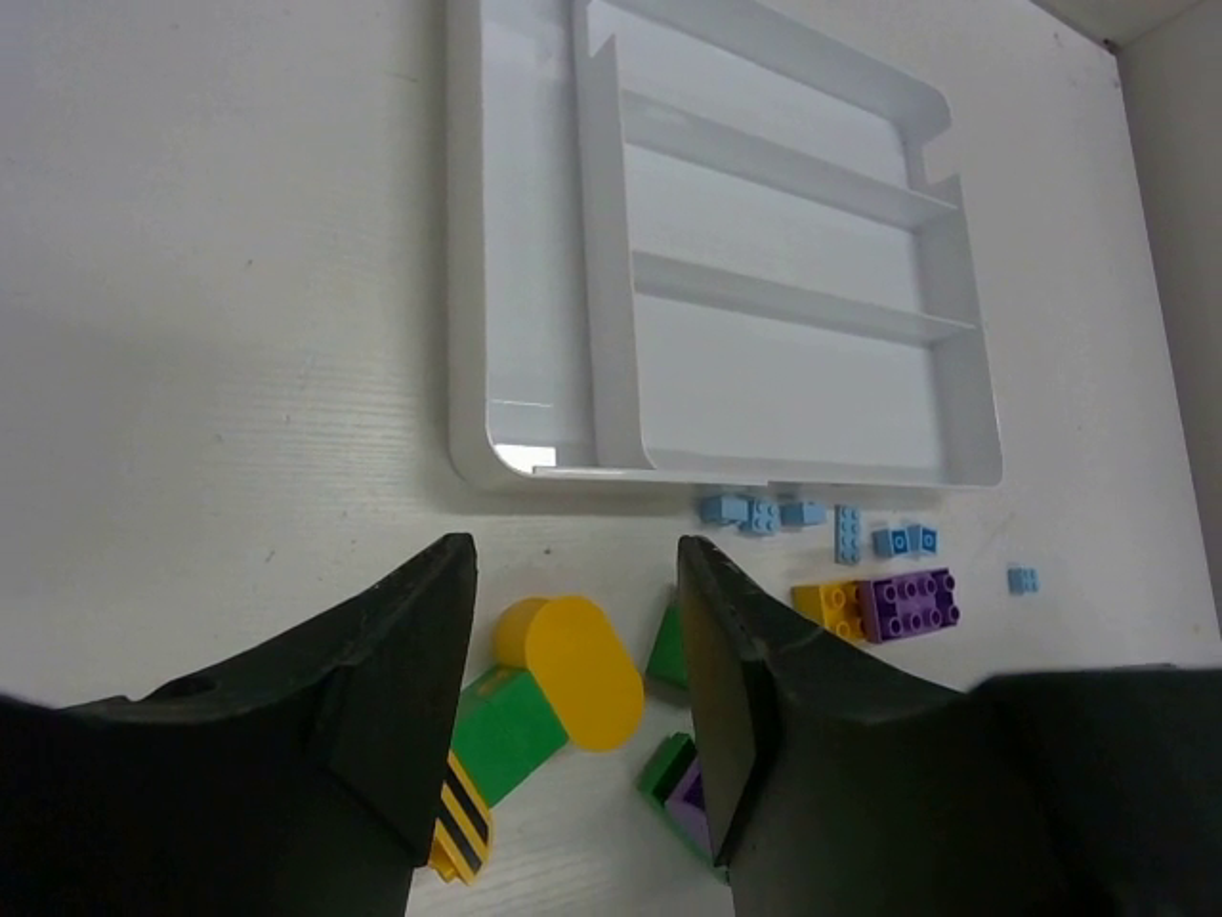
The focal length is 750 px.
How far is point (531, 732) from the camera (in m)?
0.271
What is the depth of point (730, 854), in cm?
9.6
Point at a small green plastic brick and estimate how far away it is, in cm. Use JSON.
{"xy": [506, 726], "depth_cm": 26.7}
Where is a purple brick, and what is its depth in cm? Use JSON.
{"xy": [913, 602], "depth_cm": 37.9}
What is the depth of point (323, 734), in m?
0.071
